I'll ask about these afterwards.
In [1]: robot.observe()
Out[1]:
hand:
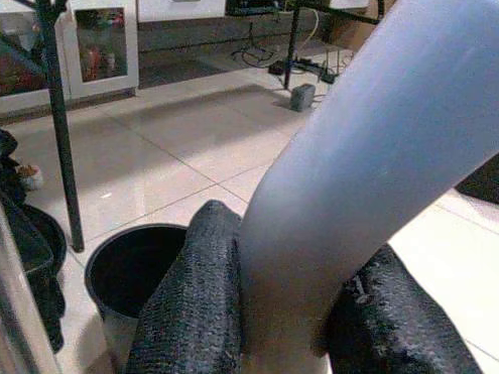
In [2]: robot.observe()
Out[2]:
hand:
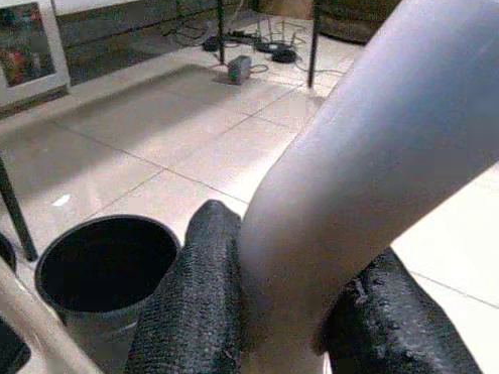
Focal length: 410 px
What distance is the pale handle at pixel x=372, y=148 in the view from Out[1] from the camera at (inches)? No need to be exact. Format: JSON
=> {"result_in": 2}
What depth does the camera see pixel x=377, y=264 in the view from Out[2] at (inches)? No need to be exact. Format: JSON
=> {"result_in": 3}
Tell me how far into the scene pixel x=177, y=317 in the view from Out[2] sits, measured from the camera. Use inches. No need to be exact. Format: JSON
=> {"result_in": 2}
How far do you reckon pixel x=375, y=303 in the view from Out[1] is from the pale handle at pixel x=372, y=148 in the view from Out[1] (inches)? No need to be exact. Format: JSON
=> {"result_in": 1}
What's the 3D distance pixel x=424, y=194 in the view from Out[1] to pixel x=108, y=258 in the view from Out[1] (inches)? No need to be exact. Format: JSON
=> {"result_in": 29}
